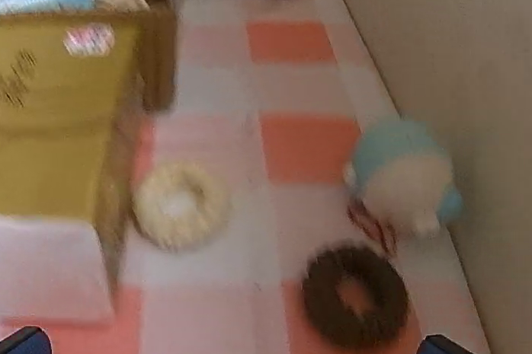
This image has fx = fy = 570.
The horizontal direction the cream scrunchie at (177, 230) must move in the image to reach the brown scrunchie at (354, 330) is right.
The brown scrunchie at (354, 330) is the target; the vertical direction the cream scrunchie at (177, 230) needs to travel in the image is down.
